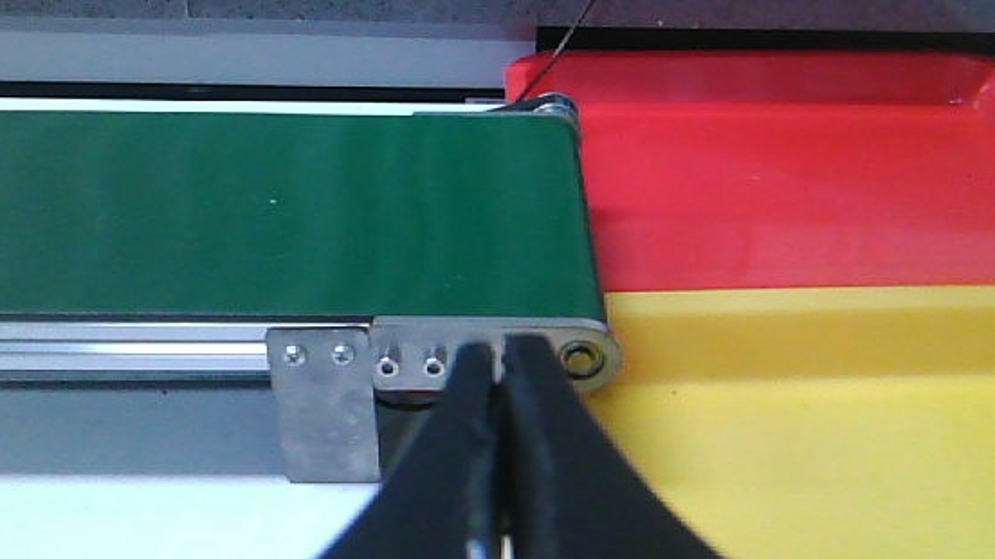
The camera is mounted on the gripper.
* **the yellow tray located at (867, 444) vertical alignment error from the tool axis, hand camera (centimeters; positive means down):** 14.1
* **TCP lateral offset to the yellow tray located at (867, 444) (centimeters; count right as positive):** 13.3
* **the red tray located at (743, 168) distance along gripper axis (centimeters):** 38.9
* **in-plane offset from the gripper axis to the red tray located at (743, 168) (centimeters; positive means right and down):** 13.9, 11.2
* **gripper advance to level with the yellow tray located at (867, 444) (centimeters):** 17.7
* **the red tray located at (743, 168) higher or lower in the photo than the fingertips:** higher
